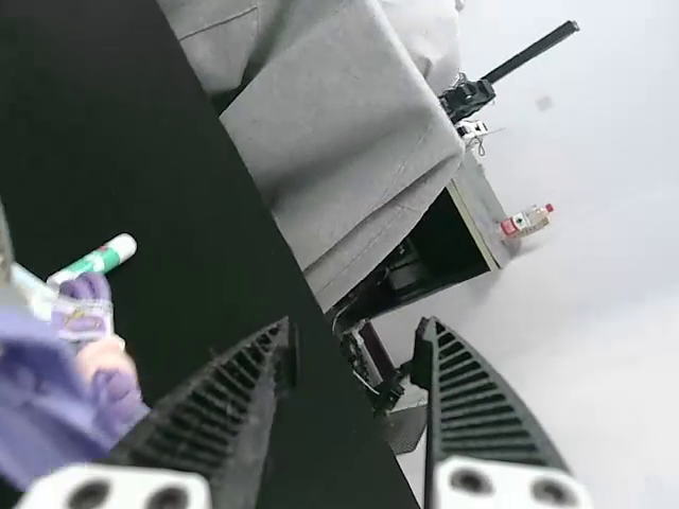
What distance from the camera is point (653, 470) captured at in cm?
83.0

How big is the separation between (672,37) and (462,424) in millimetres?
1925

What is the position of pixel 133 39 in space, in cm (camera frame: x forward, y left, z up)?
(59.6, 24.6, 25.9)

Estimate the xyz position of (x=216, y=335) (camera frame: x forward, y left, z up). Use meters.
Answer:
(0.485, 0.116, -0.087)

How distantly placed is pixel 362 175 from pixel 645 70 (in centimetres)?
137.7

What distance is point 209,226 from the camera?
21.60 inches

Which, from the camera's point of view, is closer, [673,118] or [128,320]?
[128,320]

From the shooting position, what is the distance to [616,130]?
1629mm

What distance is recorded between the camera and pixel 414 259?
1864 millimetres

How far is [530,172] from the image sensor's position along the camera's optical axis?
1774 millimetres

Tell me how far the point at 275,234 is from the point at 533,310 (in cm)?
128.6

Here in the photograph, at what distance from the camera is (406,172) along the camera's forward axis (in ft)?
2.276

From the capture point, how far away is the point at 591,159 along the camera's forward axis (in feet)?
5.481

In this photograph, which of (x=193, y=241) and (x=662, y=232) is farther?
(x=662, y=232)

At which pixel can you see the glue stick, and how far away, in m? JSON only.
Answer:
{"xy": [94, 260], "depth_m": 0.399}

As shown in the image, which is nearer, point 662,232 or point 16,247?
point 16,247

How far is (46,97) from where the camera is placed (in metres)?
0.455

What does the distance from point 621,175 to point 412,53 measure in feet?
4.185
